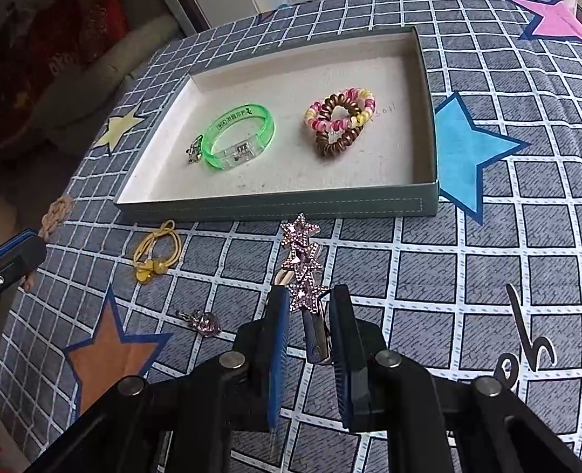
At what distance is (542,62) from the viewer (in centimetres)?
23.3

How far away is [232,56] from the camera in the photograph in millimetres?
445

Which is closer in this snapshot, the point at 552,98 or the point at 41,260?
the point at 41,260

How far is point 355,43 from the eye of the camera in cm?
30.7

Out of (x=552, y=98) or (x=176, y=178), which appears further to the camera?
(x=176, y=178)

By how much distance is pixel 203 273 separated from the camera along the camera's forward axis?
0.256m

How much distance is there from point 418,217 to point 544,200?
95 mm

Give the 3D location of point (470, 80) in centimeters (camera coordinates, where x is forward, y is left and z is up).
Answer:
(25.4, -16.8, 14.5)

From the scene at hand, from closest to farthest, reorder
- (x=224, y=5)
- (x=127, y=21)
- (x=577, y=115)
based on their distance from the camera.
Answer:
(x=577, y=115) < (x=224, y=5) < (x=127, y=21)

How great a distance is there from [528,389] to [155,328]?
0.266m

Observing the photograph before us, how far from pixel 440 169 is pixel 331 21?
0.316 meters

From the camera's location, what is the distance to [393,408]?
63 mm

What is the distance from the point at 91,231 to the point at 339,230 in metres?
0.300

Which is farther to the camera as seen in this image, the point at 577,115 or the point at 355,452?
the point at 577,115

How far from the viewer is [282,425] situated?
0.179 m

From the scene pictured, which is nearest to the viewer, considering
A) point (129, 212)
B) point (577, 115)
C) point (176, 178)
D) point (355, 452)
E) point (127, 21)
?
point (355, 452)

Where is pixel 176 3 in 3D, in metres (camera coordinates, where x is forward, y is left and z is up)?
(1.096, 0.507, 0.977)

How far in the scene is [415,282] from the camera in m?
0.194

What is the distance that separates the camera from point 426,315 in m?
0.181

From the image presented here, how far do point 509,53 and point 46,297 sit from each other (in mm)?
608

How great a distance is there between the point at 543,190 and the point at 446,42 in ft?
0.712

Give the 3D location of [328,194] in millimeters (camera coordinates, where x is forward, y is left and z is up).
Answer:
(211, -24, 27)

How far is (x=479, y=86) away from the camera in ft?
0.813
